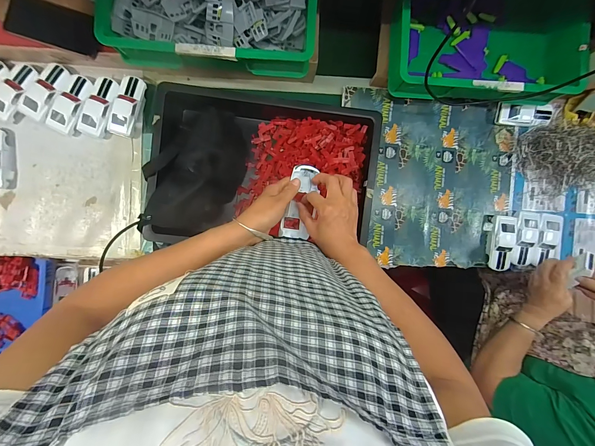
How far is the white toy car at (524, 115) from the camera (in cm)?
65.1
